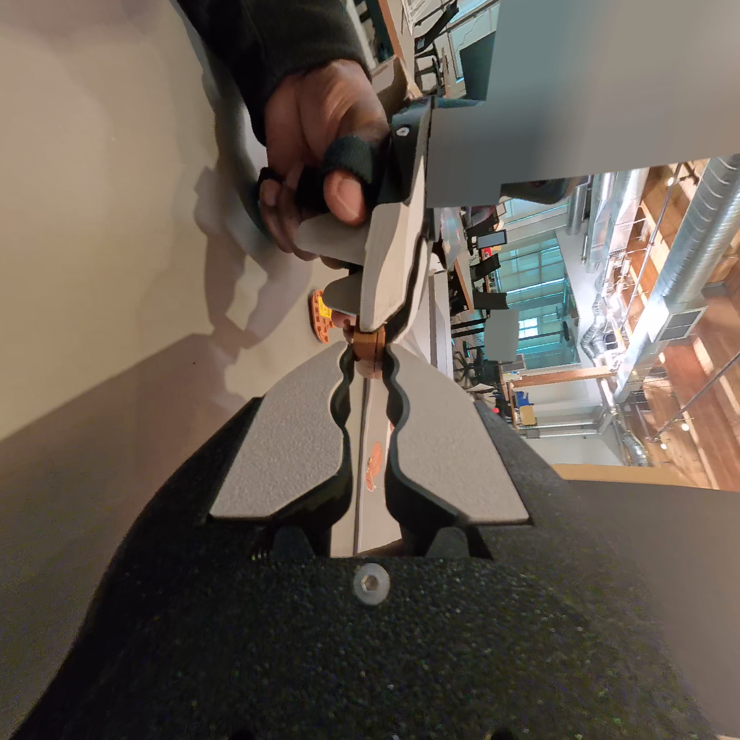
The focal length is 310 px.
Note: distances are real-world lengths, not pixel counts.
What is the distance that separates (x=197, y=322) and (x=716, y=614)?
2.341ft

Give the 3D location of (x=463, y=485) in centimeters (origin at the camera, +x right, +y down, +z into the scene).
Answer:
(2.1, 2.6, 7.0)

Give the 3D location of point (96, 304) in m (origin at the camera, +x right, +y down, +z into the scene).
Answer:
(-0.110, -0.026, 0.125)

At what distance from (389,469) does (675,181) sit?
5.52 m

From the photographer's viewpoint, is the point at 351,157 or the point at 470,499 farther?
the point at 351,157

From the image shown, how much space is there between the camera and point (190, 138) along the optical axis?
178 mm

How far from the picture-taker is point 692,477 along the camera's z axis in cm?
451.8

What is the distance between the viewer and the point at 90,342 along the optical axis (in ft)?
0.40

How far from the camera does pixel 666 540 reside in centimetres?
47.2

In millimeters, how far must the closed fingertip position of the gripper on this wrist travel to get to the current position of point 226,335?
91

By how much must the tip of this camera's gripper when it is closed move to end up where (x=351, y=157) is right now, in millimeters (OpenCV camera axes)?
(-8, -86, -5)

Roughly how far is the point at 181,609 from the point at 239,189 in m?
0.23

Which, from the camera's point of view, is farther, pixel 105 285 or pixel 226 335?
pixel 226 335

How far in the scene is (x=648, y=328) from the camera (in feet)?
13.16

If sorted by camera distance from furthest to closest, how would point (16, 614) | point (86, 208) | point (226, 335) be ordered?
point (226, 335) > point (86, 208) > point (16, 614)

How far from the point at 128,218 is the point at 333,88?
4.94 inches

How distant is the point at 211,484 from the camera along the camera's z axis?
0.226 feet

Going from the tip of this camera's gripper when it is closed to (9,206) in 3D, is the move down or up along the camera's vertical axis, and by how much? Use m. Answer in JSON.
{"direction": "up", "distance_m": 0.047}

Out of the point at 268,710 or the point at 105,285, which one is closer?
the point at 268,710

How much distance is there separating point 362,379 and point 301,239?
0.626 feet

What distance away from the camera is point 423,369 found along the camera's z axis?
4.28 inches

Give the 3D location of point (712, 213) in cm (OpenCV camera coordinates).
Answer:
(281.4, -128.3, 254.8)

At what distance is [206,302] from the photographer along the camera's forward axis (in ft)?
0.56

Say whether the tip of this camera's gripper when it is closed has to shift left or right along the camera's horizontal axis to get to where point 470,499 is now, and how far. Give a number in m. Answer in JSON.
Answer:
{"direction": "right", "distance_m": 0.022}

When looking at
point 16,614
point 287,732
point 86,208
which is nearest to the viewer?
point 287,732

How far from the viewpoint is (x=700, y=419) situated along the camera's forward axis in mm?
4089

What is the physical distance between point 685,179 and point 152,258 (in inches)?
231.80
